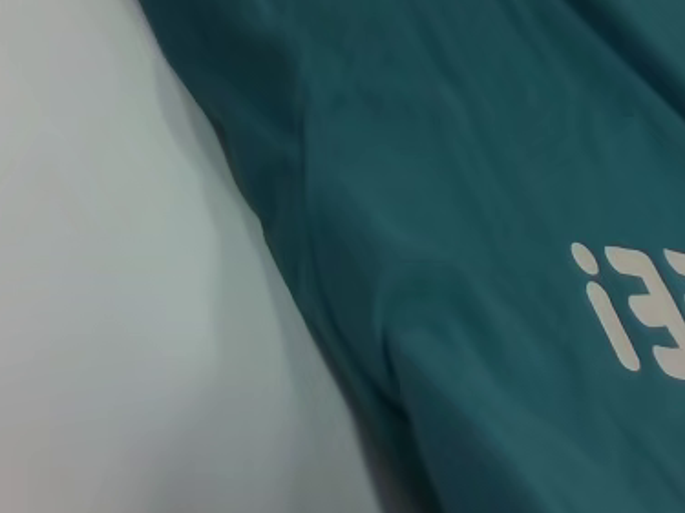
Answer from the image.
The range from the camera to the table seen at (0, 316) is 228 mm.
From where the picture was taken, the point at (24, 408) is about 220 mm away.
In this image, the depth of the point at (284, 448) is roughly 254 mm.
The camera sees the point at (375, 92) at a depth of 352 mm.
